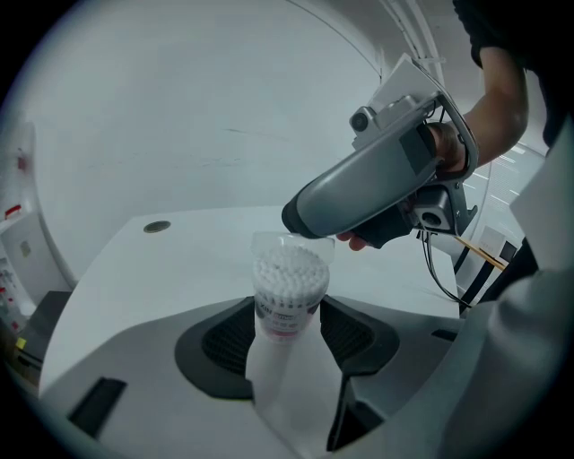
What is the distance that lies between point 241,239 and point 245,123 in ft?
1.842

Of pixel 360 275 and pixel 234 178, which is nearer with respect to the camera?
pixel 360 275

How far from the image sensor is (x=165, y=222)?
0.273 meters

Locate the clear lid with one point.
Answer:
(293, 241)

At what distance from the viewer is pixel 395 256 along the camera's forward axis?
28.9cm

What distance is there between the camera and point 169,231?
9.50 inches

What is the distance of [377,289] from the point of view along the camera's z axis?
190mm

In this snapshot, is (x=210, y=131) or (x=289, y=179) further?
(x=289, y=179)

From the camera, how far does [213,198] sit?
22.54 inches

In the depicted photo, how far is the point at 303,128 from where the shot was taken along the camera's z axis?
0.648 metres

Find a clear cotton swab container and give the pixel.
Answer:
[288, 290]

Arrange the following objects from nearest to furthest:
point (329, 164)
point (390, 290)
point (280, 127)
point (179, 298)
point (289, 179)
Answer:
point (179, 298) → point (390, 290) → point (280, 127) → point (289, 179) → point (329, 164)

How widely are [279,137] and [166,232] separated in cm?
64.2

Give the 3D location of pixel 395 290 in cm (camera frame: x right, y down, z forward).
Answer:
(18.6, 10.6, 18.7)

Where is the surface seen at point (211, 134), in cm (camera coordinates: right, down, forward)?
(-32.1, -40.5, 45.4)

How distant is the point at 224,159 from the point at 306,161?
45.4 centimetres

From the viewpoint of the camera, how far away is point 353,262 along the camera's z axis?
0.250m

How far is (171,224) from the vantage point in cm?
27.0

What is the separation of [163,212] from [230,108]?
0.538 m
